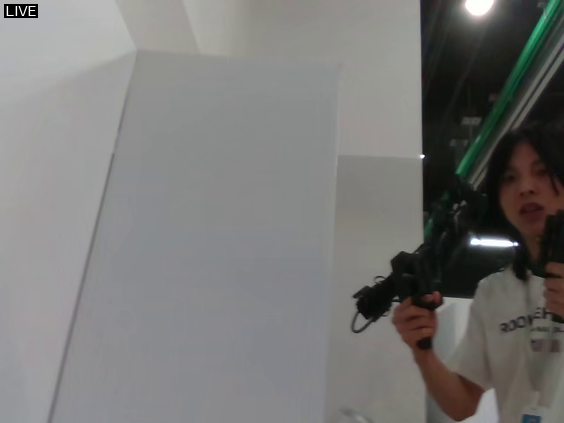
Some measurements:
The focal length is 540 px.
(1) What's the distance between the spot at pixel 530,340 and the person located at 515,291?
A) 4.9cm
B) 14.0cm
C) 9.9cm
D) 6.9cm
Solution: C
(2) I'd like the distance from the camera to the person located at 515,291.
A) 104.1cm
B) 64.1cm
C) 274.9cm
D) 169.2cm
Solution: A
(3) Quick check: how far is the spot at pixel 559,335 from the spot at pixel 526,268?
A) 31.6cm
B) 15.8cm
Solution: B
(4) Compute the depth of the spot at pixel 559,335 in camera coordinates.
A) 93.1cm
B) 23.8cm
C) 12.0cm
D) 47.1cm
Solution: A
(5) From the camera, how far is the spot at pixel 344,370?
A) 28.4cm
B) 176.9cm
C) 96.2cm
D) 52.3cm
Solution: B
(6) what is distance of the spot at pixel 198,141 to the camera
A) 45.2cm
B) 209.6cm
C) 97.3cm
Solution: C
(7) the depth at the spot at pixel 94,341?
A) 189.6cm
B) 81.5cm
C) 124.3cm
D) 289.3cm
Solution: B
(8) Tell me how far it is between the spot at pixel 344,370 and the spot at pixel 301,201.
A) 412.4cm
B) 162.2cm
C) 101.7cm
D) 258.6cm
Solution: C
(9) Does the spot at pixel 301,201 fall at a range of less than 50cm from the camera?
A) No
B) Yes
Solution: A
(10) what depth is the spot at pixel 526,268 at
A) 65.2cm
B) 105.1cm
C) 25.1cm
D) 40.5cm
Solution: B
